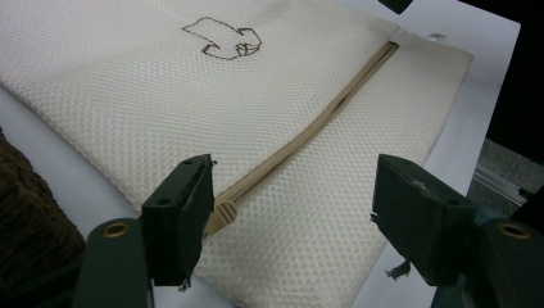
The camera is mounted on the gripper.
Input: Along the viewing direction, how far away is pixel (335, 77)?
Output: 0.24 meters
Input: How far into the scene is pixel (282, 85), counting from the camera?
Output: 0.23 meters
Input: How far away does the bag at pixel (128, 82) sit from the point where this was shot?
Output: 0.20 meters
